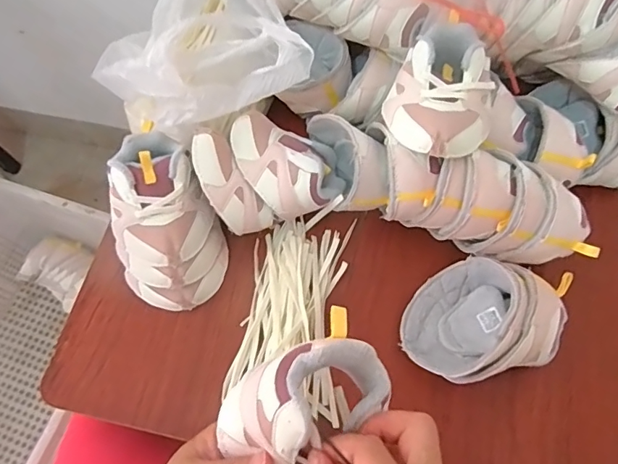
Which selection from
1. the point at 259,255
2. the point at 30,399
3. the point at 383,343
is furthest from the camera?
the point at 30,399

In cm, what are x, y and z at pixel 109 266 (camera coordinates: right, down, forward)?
(-22.5, 3.9, 55.5)

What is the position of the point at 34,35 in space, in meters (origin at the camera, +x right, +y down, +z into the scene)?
(-0.689, -0.494, 1.241)

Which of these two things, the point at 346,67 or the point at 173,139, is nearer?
the point at 173,139

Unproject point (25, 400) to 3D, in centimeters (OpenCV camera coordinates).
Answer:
(-59.7, 35.5, 104.3)

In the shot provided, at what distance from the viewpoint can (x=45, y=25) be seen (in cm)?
125.5

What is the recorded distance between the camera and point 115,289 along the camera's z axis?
547mm

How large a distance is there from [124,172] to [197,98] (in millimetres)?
99

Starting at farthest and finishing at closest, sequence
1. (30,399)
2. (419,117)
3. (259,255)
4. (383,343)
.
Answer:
1. (30,399)
2. (259,255)
3. (383,343)
4. (419,117)

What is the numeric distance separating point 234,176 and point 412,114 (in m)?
0.19

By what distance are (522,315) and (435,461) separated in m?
0.21

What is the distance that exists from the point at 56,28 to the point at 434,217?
1.22 meters

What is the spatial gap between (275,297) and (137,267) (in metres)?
0.14

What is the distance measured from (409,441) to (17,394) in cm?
104.5

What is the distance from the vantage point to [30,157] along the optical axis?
1.26m

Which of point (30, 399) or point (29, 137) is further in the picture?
point (29, 137)

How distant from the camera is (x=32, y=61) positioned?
50.56 inches

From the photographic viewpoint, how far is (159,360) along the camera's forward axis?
51.3 cm

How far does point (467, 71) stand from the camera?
0.44 m

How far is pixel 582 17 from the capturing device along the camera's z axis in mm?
449

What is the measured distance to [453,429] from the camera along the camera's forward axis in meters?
0.46

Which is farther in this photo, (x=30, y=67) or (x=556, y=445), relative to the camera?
(x=30, y=67)

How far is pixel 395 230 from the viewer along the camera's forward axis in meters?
0.54
